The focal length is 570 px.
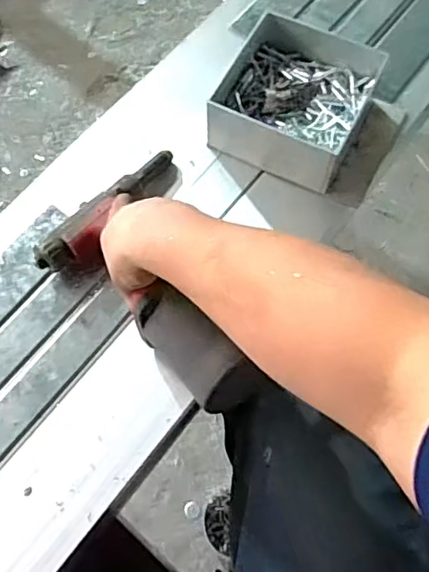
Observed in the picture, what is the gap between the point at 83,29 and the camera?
1.470 metres

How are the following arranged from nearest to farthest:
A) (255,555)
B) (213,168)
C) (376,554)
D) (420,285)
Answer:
(376,554), (255,555), (213,168), (420,285)

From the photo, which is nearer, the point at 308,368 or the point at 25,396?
the point at 308,368

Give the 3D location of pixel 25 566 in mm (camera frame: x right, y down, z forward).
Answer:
(-167, 246, 511)

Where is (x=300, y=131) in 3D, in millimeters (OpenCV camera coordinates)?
(94, -172, 631)

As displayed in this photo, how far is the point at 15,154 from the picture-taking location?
1.323 m

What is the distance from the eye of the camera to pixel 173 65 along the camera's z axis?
713mm

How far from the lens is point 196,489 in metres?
1.060

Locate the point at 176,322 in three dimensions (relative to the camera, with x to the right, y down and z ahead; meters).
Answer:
(-0.033, 0.031, 0.494)

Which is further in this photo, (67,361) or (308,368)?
(67,361)

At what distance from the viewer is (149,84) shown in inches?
27.68

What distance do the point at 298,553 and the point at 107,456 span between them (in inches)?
7.49

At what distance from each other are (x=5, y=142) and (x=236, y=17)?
0.788 meters

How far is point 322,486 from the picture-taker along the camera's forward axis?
0.517 m

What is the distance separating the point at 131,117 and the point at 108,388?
0.332 m

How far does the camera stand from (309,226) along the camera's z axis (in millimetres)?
658

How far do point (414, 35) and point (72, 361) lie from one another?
0.581 m

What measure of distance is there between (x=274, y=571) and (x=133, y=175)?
1.358 feet

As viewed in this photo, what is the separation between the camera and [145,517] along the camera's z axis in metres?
1.015

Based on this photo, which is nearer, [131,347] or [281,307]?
[281,307]

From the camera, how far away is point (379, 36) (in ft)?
2.369

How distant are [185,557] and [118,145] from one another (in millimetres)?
717

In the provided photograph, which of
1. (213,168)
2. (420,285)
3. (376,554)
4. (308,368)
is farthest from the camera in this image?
(420,285)
